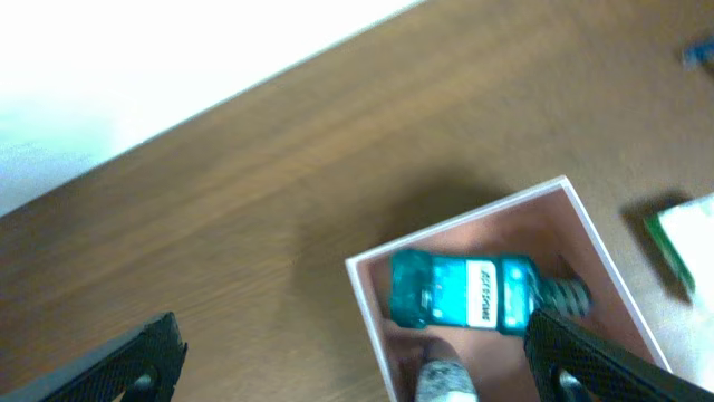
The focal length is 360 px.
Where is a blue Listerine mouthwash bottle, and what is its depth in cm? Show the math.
Pixel: (474, 292)
Edge pixels: (392, 288), (589, 299)
Size in the image = sqrt((589 - 392)^2 + (299 - 288)^2) = 197 px
Actual size: about 17.6 cm
Distance from the camera = focal length * actual size / size in the image = 360 * 17.6 / 197 = 32.2 cm
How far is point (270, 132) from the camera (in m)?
0.454
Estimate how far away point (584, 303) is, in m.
0.319
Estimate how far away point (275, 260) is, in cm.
41.7
